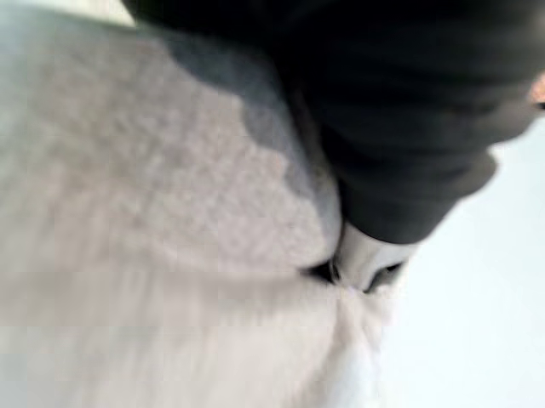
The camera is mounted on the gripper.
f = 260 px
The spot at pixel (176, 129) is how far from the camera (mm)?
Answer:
61
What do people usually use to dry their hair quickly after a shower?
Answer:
A hair dryer
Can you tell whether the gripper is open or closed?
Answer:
No, the gripper's jaws can't be made out clearly enough to tell.
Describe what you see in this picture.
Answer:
A blurry close-up shows light grey-beige fabric on the left, with a dark sleeve-like shape and a pale tip touching it against a bright white area on the right.
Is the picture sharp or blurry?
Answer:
The picture is blurry, and the right side is very bright.
